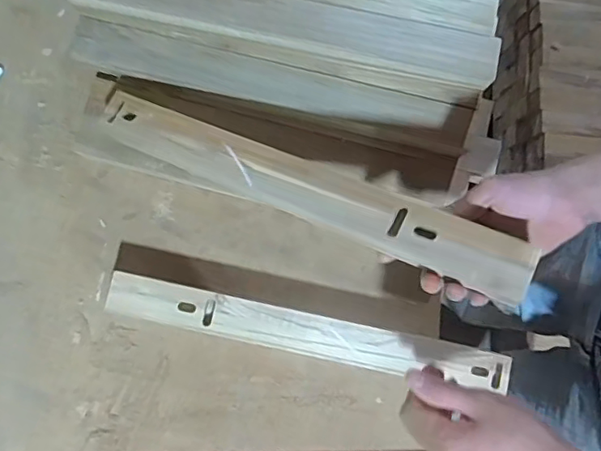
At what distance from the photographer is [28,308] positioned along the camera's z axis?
2.132 feet

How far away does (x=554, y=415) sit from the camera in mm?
687

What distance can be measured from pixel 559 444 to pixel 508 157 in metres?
0.86

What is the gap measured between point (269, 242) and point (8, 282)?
0.31 metres

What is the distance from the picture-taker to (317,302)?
665mm

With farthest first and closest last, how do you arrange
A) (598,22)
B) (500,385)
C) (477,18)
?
(598,22)
(500,385)
(477,18)

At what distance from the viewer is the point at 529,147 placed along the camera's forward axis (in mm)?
1103

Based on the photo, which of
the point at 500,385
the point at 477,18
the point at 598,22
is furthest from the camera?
the point at 598,22

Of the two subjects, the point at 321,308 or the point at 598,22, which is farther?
the point at 598,22

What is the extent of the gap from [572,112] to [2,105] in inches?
38.38

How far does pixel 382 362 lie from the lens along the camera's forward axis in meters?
0.61

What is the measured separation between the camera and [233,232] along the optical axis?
0.67 m

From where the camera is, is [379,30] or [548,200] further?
[379,30]

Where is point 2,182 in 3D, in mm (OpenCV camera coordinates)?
(-361, -53, 661)

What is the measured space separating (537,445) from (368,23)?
0.41m

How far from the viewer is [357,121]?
0.59 metres

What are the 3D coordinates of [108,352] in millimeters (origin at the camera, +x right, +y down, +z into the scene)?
(-224, 147, 648)

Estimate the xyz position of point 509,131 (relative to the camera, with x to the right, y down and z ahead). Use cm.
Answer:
(45.3, -20.5, 118.0)

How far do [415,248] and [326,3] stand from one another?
0.27 m

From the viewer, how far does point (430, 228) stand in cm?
46.1

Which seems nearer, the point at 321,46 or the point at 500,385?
the point at 321,46

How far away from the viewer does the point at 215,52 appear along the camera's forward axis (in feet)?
1.95
